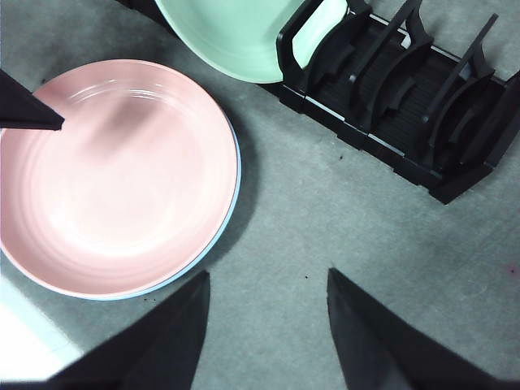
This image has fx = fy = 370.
Q1. Find the offset of the green plate at [236, 32] from the fingertip point, expressed in the gripper frame.
A1. left 2.6 centimetres, then up 8.6 centimetres, then forward 22.6 centimetres

Q2. Give me the fingertip distance to the pink plate at [114, 179].
A2. 24.5 centimetres

